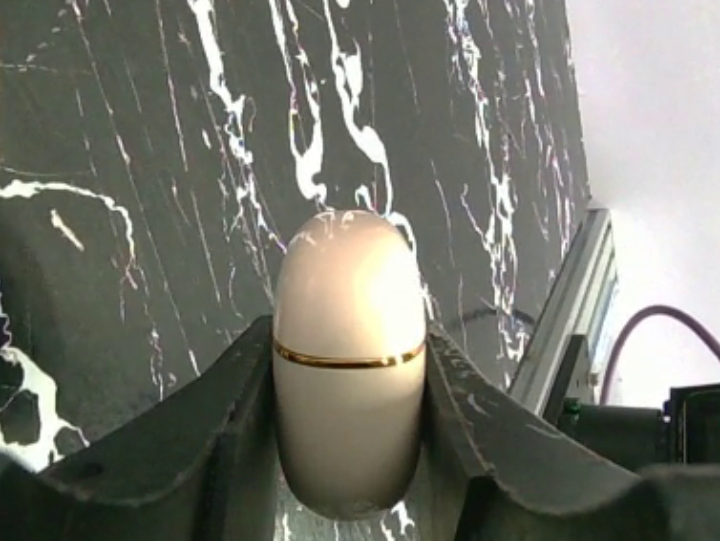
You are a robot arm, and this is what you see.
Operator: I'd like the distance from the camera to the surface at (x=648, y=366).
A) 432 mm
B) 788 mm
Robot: B
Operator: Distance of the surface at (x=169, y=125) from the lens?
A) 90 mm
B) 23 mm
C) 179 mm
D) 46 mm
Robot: C
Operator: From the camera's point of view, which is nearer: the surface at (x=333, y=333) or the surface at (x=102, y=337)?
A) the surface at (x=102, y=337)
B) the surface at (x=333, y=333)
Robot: B
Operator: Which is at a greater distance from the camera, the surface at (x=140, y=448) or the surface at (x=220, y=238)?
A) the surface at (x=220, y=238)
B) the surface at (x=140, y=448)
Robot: A
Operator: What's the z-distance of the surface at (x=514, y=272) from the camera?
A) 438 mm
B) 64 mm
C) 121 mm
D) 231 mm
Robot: A
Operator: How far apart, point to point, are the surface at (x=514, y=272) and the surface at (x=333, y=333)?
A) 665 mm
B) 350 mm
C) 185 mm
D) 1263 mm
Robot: B
